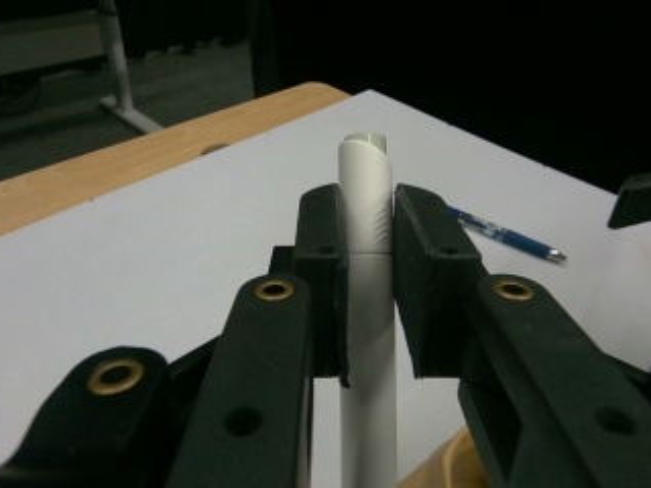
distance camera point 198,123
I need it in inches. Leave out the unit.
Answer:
20.7
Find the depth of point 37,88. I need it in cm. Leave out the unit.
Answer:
184.6
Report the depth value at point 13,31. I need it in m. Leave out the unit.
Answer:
1.404
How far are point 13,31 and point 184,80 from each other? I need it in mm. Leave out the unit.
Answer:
756
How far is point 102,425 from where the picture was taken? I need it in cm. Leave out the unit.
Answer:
4.8
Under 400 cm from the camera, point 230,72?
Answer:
Yes
